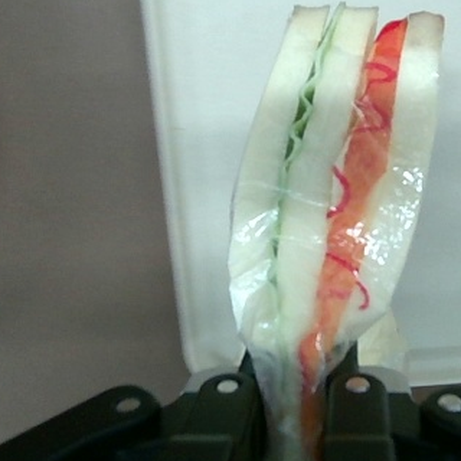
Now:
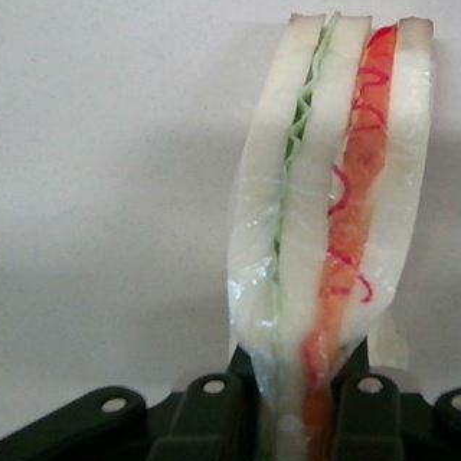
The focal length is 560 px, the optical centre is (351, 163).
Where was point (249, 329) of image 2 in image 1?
moved
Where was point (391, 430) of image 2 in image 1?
on the gripper
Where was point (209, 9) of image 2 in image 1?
out of view
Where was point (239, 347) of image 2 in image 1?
on the gripper
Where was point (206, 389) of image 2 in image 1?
on the gripper
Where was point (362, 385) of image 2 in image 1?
on the gripper
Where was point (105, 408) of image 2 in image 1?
on the gripper
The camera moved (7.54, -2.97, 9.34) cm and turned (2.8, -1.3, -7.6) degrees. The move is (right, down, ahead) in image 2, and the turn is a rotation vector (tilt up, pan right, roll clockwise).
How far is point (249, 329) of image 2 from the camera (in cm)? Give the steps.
In image 1: it moved, so can't triangulate
Estimated depth ≈ 13.1 cm
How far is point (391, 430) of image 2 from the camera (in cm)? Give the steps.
In image 1: it moves with the camera, so can't triangulate
Estimated depth ≈ 10.0 cm
